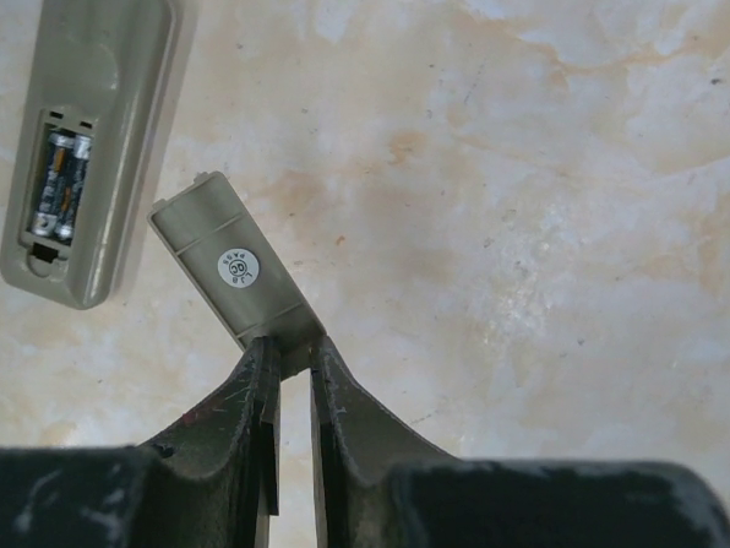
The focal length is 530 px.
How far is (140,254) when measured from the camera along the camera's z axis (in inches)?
8.74

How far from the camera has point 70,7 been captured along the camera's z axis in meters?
0.186

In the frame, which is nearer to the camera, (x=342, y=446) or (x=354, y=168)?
(x=342, y=446)

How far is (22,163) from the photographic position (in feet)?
0.647

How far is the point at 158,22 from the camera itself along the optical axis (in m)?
0.189

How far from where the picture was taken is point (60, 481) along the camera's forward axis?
3.1 centimetres

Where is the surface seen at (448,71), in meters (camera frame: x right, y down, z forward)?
(0.031, -0.076, 0.202)

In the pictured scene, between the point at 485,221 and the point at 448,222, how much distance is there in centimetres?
1.4

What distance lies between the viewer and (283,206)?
0.215 metres

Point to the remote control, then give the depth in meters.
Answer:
(90,135), 0.193 meters

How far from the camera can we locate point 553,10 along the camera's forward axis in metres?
0.197

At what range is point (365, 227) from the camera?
0.216m

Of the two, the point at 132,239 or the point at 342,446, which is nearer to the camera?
the point at 342,446

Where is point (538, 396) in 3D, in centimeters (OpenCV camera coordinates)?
(7.1, 5.1, 22.7)

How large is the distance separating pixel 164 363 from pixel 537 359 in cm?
16.0

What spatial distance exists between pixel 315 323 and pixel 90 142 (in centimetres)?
12.2

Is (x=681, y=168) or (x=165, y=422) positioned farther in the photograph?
(x=165, y=422)

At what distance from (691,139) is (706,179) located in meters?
0.016

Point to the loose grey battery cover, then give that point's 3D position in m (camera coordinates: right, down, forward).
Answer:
(235, 270), at (-0.035, -0.001, 0.141)
